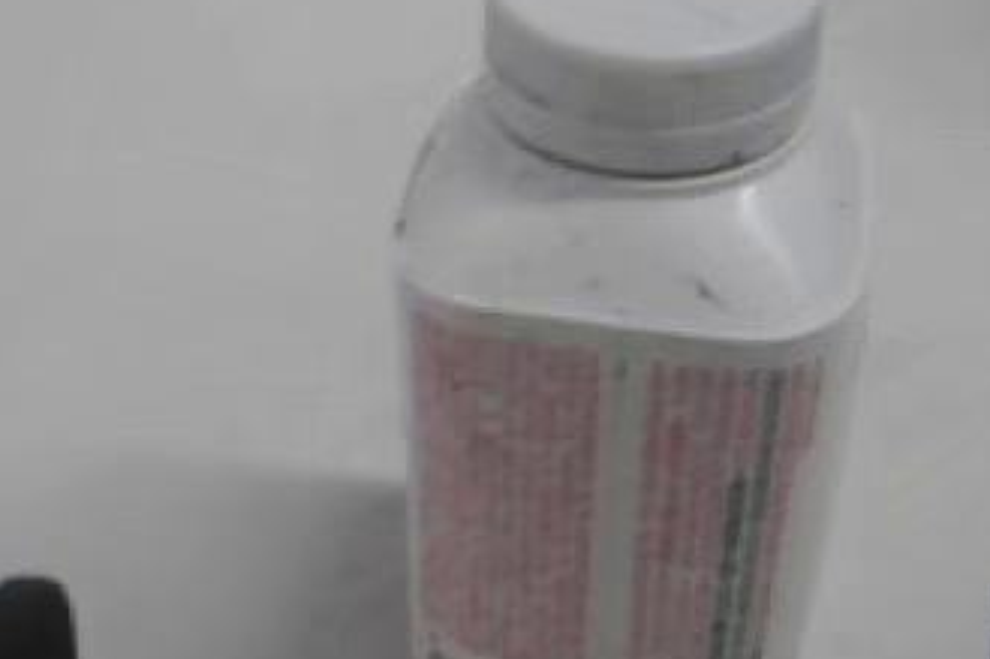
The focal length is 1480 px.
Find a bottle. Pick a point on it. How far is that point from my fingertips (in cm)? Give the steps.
Where the fingertips would meet: pixel (530, 636), depth ≈ 12.0 cm
Bottle: pixel (630, 446), depth ≈ 17.3 cm
Forward = object depth - fingertip depth = 17.3 - 12.0 = 5.3 cm
Right of the fingertips ≈ 1.3 cm
Down from the fingertips ≈ -0.8 cm
Straight-line distance = √(forward² + right² + down²) = √(5.3² + 1.3² + (-0.8)²) = 5.5 cm
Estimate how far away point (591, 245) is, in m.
0.162
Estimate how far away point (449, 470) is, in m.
0.183
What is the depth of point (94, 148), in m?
0.373
